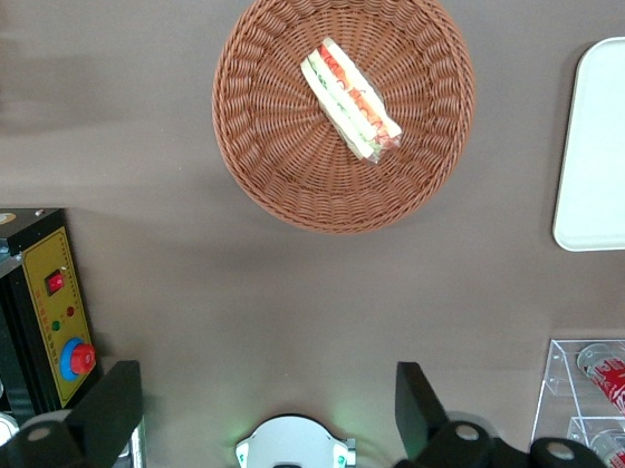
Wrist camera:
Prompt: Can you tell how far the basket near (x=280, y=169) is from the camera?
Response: It's 21.8 in away.

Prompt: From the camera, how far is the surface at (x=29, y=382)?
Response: Around 21.3 in.

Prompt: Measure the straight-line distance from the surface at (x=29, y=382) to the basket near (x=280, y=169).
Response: Best guess: 16.5 in.

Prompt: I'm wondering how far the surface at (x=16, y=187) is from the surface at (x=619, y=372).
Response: roughly 34.0 in

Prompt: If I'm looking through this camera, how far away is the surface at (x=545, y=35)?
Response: Estimated at 19.8 in.

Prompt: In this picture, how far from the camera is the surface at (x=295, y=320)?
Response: That's 25.6 in.

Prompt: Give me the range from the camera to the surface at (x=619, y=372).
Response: Roughly 23.5 in.

